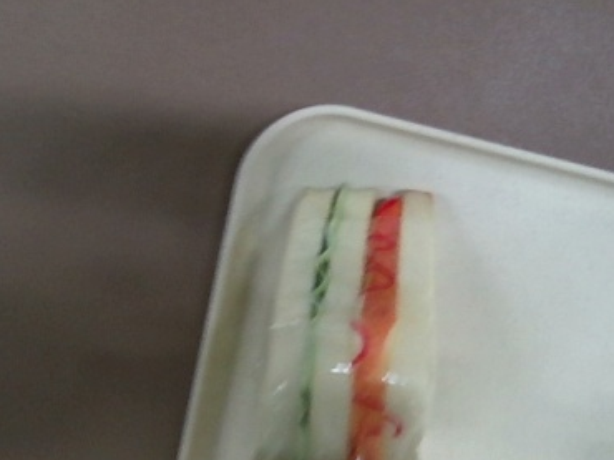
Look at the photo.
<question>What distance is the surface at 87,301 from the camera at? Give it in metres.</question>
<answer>0.258 m from the camera.</answer>
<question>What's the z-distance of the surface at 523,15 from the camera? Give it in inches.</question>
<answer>Maybe 8.8 in.</answer>
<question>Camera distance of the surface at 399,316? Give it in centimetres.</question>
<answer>19.7 cm or so.</answer>
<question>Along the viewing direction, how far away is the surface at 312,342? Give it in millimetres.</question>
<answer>I'd say 192 mm.</answer>
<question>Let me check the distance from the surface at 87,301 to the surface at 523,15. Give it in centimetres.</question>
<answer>It comes to 19.7 cm.</answer>
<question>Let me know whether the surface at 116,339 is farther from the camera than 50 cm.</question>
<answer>No.</answer>
